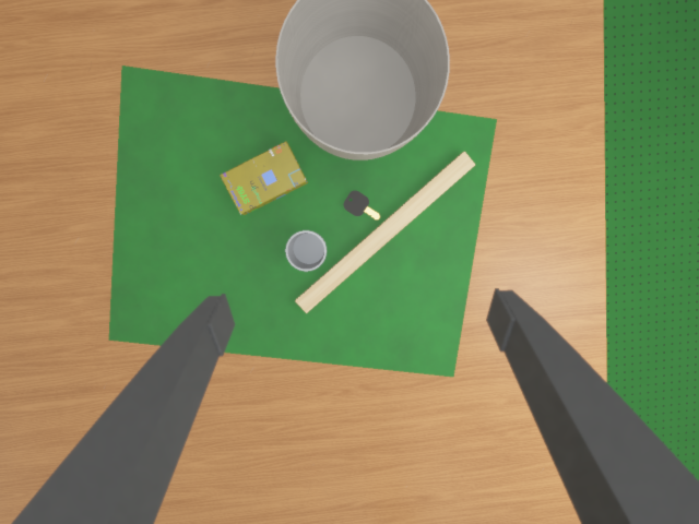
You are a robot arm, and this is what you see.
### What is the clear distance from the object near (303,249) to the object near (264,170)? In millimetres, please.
About 49 mm

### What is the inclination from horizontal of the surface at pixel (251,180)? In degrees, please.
About 0 deg

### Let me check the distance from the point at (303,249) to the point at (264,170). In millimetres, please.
About 102 mm

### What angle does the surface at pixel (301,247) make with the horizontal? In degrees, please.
About 0 deg

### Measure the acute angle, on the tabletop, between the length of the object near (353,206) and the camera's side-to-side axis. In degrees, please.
About 33 deg

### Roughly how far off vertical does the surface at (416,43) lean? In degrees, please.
About 10 deg

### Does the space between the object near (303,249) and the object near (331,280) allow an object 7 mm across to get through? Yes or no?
Yes

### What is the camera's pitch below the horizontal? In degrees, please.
About 83 deg

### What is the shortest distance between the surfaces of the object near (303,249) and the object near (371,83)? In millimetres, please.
About 86 mm

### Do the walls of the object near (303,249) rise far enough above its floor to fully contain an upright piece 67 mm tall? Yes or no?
No

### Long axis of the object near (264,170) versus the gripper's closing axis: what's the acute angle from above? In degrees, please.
About 25 deg

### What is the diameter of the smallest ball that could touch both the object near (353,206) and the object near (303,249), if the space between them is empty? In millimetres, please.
About 44 mm

